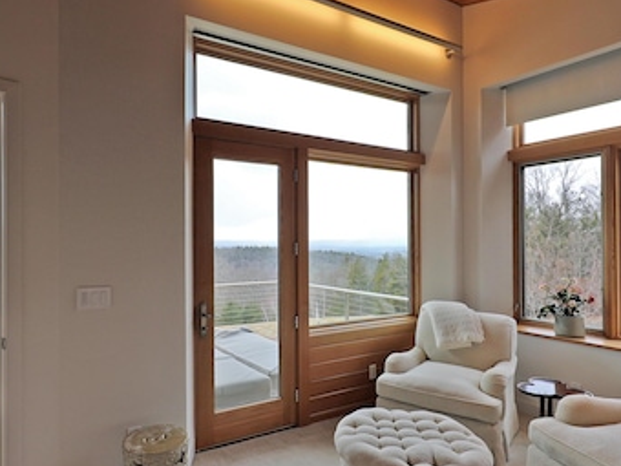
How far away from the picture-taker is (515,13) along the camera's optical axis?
410 cm

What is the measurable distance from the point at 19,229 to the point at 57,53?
37.2 inches

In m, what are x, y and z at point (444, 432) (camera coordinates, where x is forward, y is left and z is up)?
(2.38, -0.71, -1.07)

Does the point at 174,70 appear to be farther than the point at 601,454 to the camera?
Yes

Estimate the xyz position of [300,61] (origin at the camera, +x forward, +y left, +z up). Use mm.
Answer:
(3773, 84, 1290)

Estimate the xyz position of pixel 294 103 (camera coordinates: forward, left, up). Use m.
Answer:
(3.78, 0.13, 0.98)

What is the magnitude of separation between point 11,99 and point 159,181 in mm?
798

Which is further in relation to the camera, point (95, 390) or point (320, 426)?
point (320, 426)

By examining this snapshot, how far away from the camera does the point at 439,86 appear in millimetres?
4318

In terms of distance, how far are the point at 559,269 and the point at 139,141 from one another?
134 inches

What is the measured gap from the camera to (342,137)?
398 cm

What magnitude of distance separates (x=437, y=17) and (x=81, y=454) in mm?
4254

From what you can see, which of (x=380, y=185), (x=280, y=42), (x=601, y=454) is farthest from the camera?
(x=380, y=185)

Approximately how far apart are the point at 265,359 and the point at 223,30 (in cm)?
230

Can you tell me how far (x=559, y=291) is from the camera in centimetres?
383

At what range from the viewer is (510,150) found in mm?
4314

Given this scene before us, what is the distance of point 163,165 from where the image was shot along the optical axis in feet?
9.19

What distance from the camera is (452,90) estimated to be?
4.39 metres

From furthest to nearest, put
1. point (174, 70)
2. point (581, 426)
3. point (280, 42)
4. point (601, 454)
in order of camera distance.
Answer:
point (280, 42) → point (174, 70) → point (581, 426) → point (601, 454)

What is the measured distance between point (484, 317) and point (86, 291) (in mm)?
2891

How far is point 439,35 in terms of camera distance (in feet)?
14.0

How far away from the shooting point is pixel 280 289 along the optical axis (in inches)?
140

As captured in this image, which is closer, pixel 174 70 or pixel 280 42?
pixel 174 70
